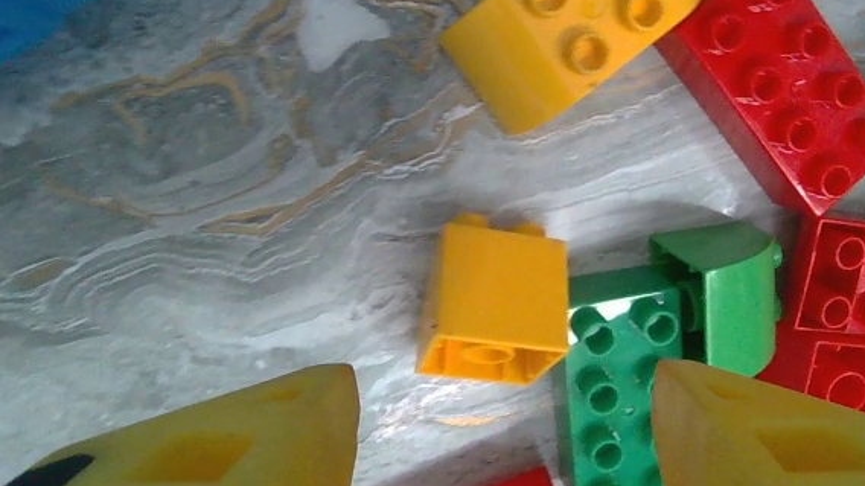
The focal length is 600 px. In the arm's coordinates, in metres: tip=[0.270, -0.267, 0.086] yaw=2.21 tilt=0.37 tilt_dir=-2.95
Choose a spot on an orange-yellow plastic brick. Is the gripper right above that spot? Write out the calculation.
Orange-yellow plastic brick: pixel (491, 300)
Where the gripper would land: (472, 306)
Error right in the image ≈ 0.005 m
Error up in the image ≈ 0.000 m
Image right, in the arm's axes = (cos(yaw), sin(yaw)) = (cos(2.21), sin(2.21)) = (-0.597, 0.803)
Image up, in the arm's axes = (-sin(yaw), cos(yaw)) = (-0.803, -0.597)
Move = error right * image right + error up * image up = 0.005 * (-0.597, 0.803) + 0.000 * (-0.803, -0.597) = (-0.003, 0.004) m
New position = tip + move = (0.270, -0.267) + (-0.003, 0.004) = (0.267, -0.263) m
Length of the move = sqrt((-0.003)^2 + 0.004^2) = 0.005 m
Lined up (within 0.02 m)? 0.005 < 0.02, so yes
